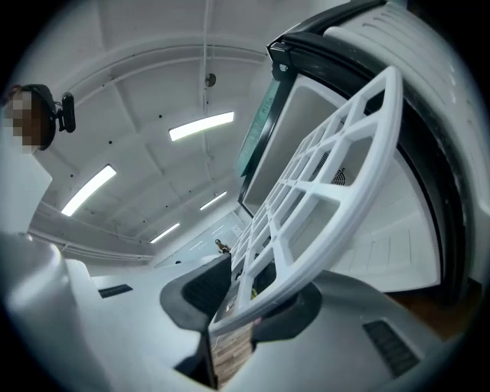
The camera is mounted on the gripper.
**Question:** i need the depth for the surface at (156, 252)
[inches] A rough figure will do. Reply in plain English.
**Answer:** The distance from the camera to the surface at (156, 252) is 160 inches.

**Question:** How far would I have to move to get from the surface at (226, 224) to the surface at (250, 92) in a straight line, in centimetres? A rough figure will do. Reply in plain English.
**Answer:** From the surface at (226, 224) to the surface at (250, 92) it is 504 centimetres.

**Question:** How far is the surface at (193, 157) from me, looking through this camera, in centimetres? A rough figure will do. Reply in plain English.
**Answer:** In this image, the depth of the surface at (193, 157) is roughly 320 centimetres.

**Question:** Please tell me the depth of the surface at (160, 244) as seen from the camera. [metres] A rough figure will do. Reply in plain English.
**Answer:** The distance between the lens and the surface at (160, 244) is 4.30 metres.

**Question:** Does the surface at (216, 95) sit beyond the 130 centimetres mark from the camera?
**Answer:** yep

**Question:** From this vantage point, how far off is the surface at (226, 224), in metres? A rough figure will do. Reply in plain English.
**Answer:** Measured from the camera, the surface at (226, 224) is 5.26 metres away.

